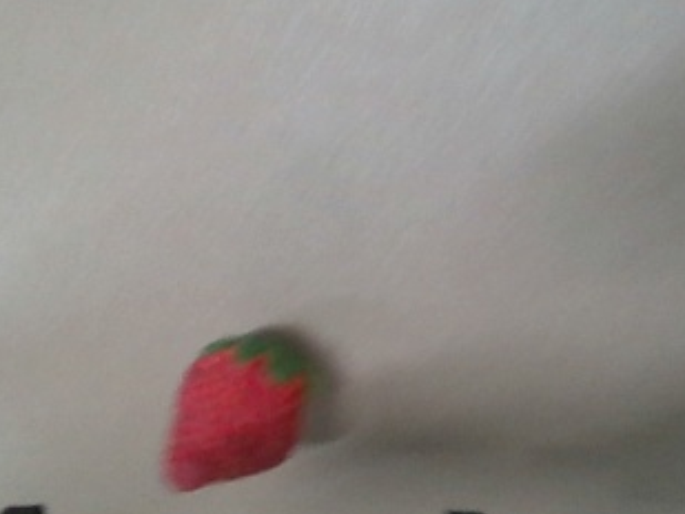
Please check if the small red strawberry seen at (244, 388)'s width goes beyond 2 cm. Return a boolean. True
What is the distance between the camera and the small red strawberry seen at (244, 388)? 20 cm
